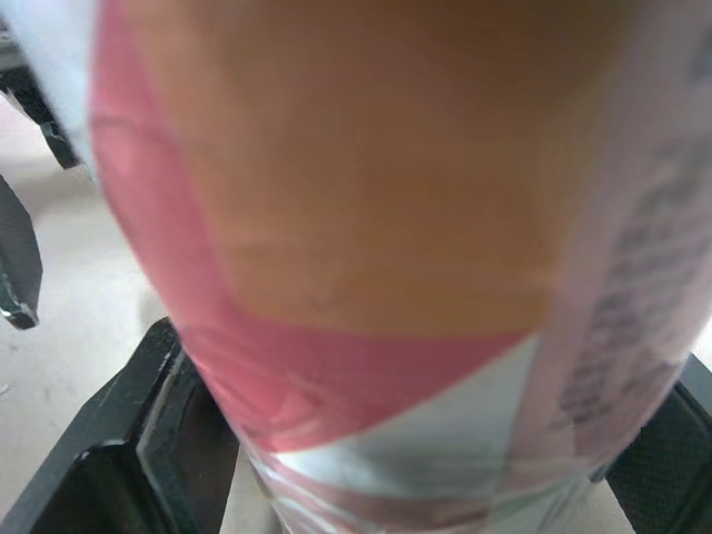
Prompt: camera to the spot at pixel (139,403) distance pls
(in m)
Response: ~0.059 m

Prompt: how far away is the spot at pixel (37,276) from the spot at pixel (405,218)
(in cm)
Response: ~8.6 cm

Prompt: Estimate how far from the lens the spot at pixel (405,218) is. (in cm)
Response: ~4.4 cm

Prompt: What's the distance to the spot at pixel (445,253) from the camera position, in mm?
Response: ~44 mm

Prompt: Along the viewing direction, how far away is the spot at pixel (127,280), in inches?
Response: ~5.5 in

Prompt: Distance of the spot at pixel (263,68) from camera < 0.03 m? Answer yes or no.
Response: No

